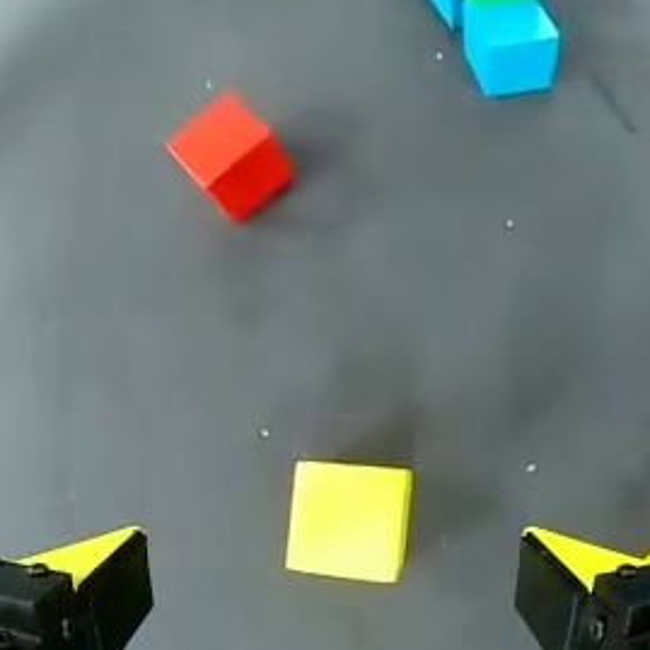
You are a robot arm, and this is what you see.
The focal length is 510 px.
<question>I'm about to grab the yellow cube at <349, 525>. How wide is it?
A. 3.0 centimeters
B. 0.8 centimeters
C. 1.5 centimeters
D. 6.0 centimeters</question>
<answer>A</answer>
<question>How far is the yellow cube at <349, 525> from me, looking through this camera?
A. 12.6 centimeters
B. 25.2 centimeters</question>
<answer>A</answer>
